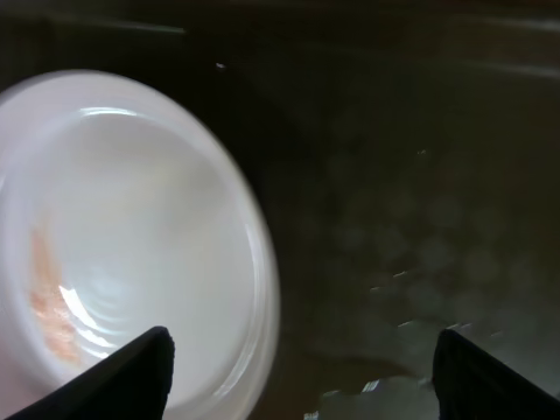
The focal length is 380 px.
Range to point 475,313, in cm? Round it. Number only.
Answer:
15
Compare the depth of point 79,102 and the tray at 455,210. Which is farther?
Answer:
point 79,102
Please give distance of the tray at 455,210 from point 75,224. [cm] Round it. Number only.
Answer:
19
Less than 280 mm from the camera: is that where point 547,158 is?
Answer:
yes
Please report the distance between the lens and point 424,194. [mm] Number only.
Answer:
152
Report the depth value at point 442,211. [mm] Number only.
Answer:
150
